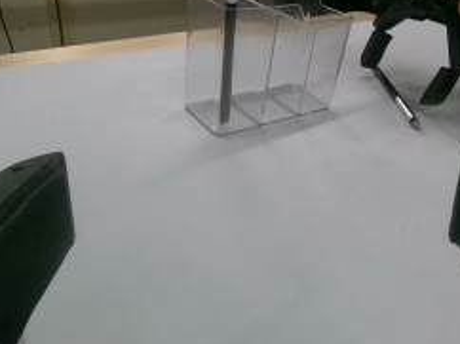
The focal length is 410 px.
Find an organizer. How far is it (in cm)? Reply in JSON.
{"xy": [291, 31], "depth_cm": 30.8}
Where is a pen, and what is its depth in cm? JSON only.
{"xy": [392, 92], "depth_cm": 41.6}
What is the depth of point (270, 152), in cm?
31.5
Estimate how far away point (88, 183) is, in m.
0.267
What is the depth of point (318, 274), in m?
0.220
